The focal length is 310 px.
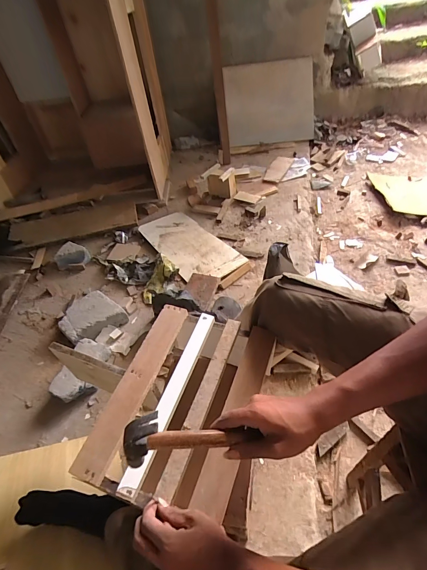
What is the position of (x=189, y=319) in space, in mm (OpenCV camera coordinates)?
(-52, 75, 673)

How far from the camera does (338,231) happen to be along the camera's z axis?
1441 millimetres

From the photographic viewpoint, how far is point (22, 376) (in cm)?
105.9

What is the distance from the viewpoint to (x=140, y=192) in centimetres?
167.6

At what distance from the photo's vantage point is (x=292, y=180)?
1.716 metres

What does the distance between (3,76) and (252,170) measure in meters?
1.582

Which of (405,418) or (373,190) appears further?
(373,190)

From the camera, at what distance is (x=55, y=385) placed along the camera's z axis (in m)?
0.949

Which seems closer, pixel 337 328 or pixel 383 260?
pixel 337 328

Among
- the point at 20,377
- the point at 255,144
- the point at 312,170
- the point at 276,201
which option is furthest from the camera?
the point at 255,144

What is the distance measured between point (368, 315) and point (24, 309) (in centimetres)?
129.4

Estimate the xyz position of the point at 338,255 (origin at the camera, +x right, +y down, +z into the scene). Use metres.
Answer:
(0.545, -0.130, 1.344)

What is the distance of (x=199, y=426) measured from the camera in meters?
0.513

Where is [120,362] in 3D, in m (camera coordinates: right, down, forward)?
(-0.316, 0.262, 1.046)

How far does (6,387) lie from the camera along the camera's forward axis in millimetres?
1032

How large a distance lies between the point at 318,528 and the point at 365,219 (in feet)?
4.151

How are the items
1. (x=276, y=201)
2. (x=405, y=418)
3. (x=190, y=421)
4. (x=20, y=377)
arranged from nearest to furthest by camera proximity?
(x=405, y=418), (x=190, y=421), (x=20, y=377), (x=276, y=201)

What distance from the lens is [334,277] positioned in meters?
1.252

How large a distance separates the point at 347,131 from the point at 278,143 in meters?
0.460

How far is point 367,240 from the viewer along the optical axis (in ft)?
4.550

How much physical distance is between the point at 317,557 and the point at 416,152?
2.187 m

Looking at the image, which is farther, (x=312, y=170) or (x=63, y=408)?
(x=312, y=170)

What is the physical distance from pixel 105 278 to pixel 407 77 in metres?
2.440
